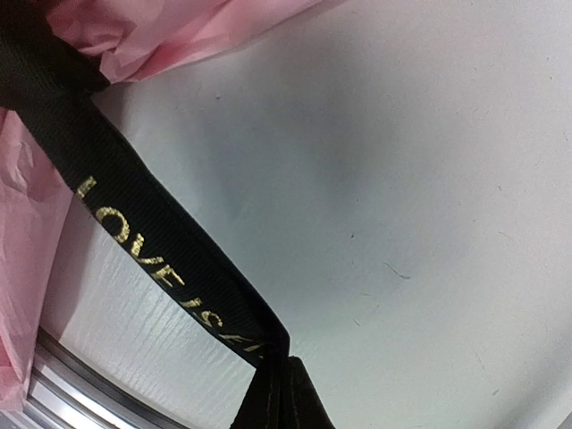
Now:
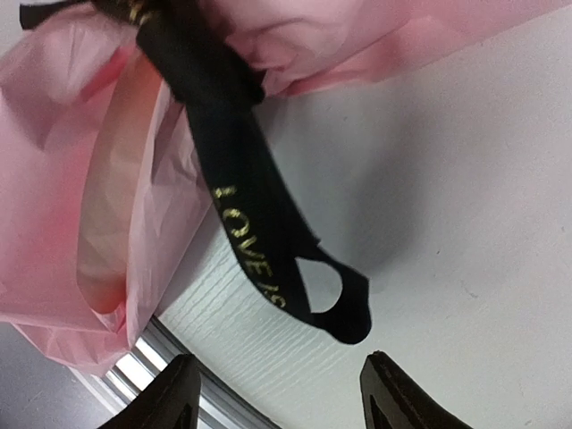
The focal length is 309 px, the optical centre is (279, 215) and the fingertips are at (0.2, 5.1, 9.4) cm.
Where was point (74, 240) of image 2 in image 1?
out of view
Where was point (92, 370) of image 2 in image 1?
[2, 406]
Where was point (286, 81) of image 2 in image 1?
[131, 63]
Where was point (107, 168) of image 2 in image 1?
out of view
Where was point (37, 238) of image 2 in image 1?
out of view
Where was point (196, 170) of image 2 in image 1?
[25, 180]
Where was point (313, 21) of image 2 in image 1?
out of view
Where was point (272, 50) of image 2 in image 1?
[99, 28]
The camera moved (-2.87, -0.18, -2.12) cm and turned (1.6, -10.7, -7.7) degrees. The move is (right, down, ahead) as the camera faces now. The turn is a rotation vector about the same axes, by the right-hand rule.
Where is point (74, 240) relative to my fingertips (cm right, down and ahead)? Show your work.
In image 1: out of view, so can't triangulate
Estimated depth: about 10.8 cm
Right of the camera: about -8.5 cm
Down from the camera: about 1.1 cm
Offset = (right, down, depth) - fingertips = (-8.5, 1.1, 10.8) - (0.2, 5.1, 9.4) = (-8.7, -4.0, 1.4) cm
Between the fingers? no
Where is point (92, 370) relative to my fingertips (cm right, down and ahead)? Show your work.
In image 1: (2, 406)
Lens distortion: too large to triangulate
Estimated depth: about 13.6 cm
Right of the camera: about -10.5 cm
Down from the camera: about 8.7 cm
Offset = (right, down, depth) - fingertips = (-10.5, 8.7, 13.6) - (0.2, 5.1, 9.4) = (-10.7, 3.6, 4.2) cm
Between the fingers? no
